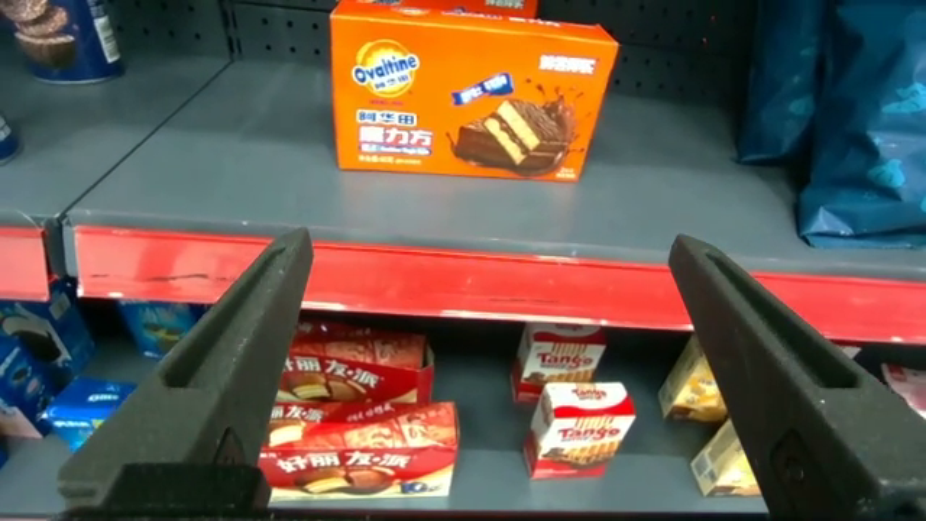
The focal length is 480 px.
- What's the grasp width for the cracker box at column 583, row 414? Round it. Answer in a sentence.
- From the image, the width of the cracker box at column 583, row 414 is estimated at 0.11 metres.
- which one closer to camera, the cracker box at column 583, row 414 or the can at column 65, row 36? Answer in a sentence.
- Of the cracker box at column 583, row 414 and the can at column 65, row 36, the shallower in depth is the can.
